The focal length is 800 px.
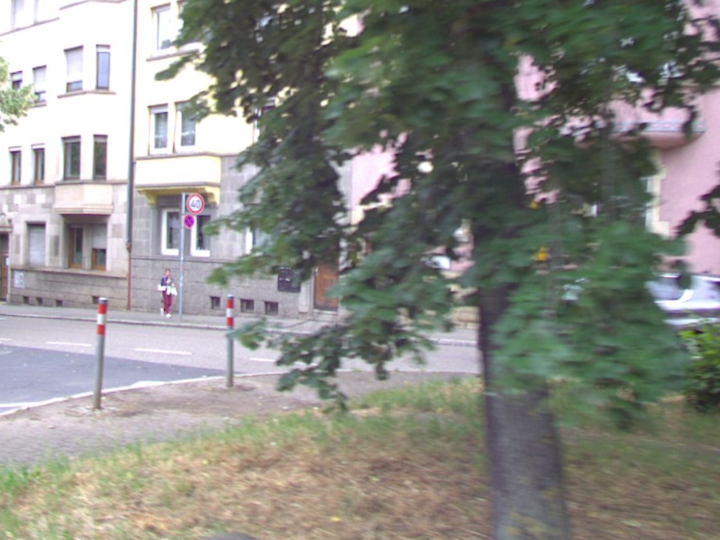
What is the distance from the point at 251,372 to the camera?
11.4 m

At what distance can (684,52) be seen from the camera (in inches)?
113

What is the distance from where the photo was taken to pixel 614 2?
9.07 ft

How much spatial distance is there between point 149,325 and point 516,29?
73.3ft

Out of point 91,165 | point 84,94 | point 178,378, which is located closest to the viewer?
point 178,378

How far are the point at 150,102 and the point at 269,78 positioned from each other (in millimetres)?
22730

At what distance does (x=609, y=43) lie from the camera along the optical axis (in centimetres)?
267

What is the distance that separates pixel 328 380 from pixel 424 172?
6758 mm

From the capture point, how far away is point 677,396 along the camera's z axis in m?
9.12

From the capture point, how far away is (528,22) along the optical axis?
113 inches

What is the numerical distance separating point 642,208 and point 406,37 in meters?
1.10

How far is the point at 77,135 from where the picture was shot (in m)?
28.0

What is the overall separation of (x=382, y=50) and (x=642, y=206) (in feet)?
4.57

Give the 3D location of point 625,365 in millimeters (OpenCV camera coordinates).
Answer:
(3591, 1269, 11474)

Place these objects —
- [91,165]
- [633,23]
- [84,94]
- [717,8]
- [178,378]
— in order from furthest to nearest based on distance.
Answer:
[84,94]
[91,165]
[178,378]
[717,8]
[633,23]

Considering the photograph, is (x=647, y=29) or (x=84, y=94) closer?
(x=647, y=29)

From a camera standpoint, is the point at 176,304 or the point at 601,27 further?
the point at 176,304

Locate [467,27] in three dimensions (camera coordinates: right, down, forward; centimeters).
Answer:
(36, -82, 281)

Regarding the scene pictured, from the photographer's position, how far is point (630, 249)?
8.43 ft

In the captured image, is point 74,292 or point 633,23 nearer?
point 633,23

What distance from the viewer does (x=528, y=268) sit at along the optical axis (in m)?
2.96

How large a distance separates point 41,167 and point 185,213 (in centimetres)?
1206

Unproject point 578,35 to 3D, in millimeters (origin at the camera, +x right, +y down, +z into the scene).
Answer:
(706, -748, 2702)
